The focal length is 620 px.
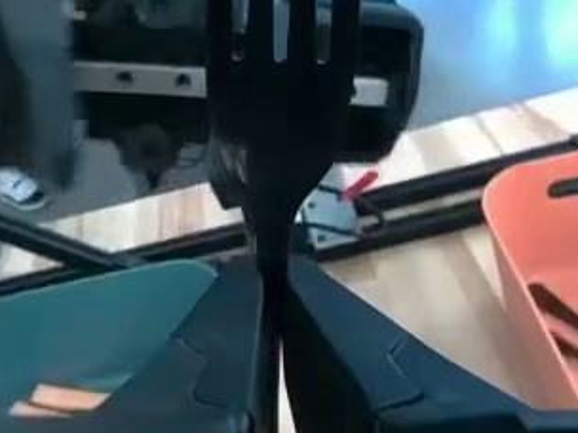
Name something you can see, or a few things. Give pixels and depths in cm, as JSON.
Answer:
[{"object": "black fork", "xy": [280, 109], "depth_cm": 10.4}]

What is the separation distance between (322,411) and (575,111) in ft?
2.471

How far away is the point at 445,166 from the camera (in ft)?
2.344

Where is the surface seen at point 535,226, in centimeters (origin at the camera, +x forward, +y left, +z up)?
(54.0, -20.3, -0.8)

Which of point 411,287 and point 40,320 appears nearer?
point 40,320

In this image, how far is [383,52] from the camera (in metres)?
0.219

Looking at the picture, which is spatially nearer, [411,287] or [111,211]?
[411,287]

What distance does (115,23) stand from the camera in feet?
0.648

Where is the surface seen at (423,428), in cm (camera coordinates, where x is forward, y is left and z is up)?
(5.7, -1.2, -1.9)

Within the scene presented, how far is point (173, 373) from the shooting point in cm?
6.6

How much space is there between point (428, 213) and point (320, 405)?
57.7 cm

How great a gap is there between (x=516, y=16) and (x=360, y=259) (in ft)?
7.942

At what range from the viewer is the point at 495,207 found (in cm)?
50.1

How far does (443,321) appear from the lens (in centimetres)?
56.1

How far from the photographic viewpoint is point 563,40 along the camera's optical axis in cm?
247.0

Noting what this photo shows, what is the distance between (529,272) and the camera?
0.563 m

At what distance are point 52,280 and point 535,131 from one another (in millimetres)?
573

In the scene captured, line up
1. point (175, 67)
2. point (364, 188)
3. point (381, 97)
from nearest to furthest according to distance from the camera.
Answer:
point (175, 67) < point (381, 97) < point (364, 188)
